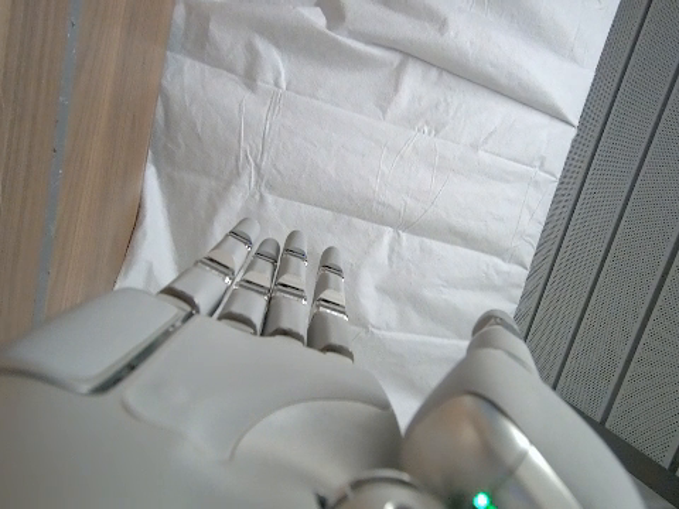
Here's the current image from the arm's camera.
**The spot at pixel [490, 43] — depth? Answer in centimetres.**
Close to 61.7 centimetres.

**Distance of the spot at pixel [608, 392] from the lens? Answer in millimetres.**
I'd say 1029 millimetres.

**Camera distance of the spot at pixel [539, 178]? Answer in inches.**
It's roughly 28.1 inches from the lens.

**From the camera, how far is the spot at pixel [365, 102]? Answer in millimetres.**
About 611 millimetres.

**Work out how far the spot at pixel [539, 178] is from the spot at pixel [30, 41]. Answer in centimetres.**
approx 83.4 centimetres

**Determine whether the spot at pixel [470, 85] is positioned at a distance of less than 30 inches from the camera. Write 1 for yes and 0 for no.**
1

